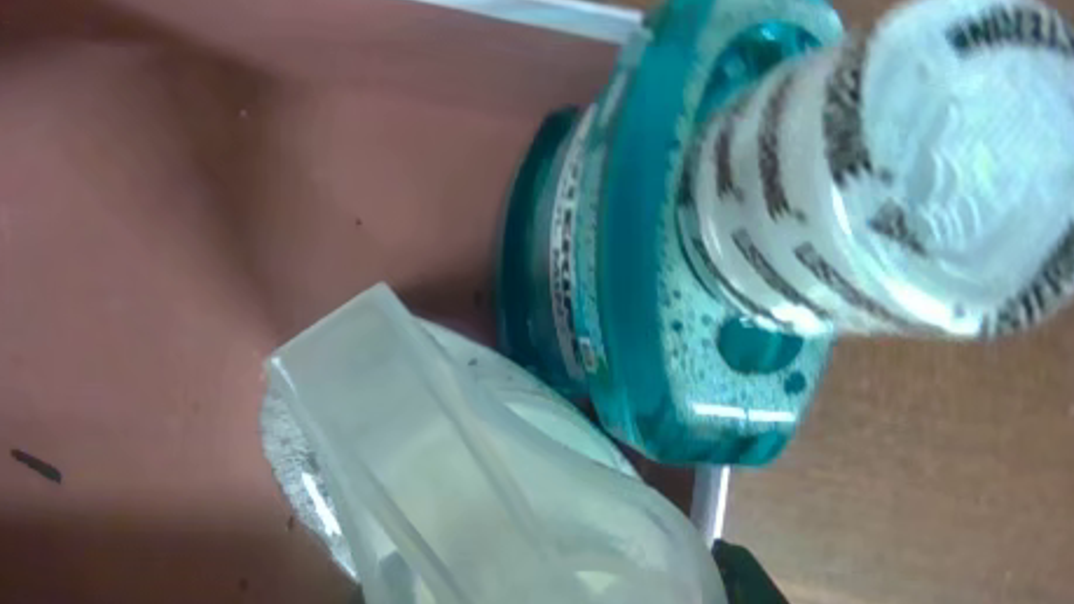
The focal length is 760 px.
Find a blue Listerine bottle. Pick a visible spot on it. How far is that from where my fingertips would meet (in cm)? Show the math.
Where the fingertips would meet: at (525, 595), depth ≈ 9.5 cm
Blue Listerine bottle: at (810, 186), depth ≈ 6.8 cm
Ahead = object depth - fingertip depth = 6.8 - 9.5 = -2.7 cm
Right of the fingertips ≈ 2.6 cm
Down from the fingertips ≈ -4.6 cm
Distance = √(ahead² + right² + down²) = √((-2.7)² + 2.6² + (-4.6)²) = 5.9 cm
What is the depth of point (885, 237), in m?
0.07
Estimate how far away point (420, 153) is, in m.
0.23
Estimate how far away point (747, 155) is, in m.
0.08
